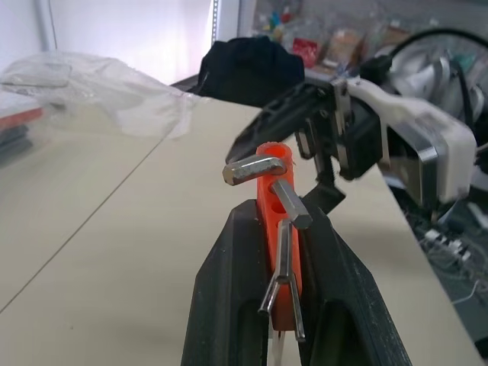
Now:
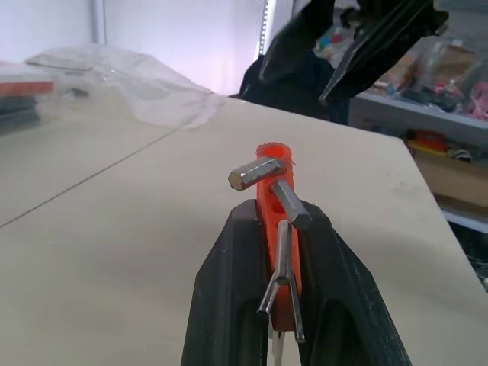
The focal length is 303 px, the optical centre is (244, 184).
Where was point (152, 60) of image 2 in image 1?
[119, 64]
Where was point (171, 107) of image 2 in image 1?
[150, 114]
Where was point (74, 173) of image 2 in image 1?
[89, 199]
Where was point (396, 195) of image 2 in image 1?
[357, 183]
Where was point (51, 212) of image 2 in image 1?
[87, 240]
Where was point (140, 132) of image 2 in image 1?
[130, 146]
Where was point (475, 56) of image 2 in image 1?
[410, 36]
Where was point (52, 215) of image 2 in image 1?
[89, 243]
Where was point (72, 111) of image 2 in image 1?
[58, 130]
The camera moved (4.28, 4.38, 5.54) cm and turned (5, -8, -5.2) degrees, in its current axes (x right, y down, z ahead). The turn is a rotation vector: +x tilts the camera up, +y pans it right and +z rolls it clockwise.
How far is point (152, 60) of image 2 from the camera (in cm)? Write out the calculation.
Same point in image 1: (119, 64)
Lens distortion: small
With the camera's turn undone = (119, 64) rotated by (-5, 8, 5.2) degrees = (178, 90)
Disparity in y = 90 - 60 = 30 px
Pixels from centre = 90 - 184 = -94 px
Depth = (focal length × move down - pixels from centre × move ahead) / disparity = (303 × 4.38 - (-94) × 5.54) / 30 = (1327.14 - (-520.76)) / 30 = 1847.9 / 30 = 61.6 cm
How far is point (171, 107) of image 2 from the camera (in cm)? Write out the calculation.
Same point in image 1: (150, 114)
Lens distortion: small
With the camera's turn undone = (150, 114) rotated by (-5, 8, 5.2) degrees = (201, 137)
Disparity in x = 201 - 171 = 30 px
Pixels from centre = 201 - 244 = -43 px
Depth = (focal length × move right - pixels from centre × move ahead) / disparity = (303 × 4.28 - (-43) × 5.54) / 30 = (1296.84 - (-238.22)) / 30 = 1535.06 / 30 = 51.2 cm
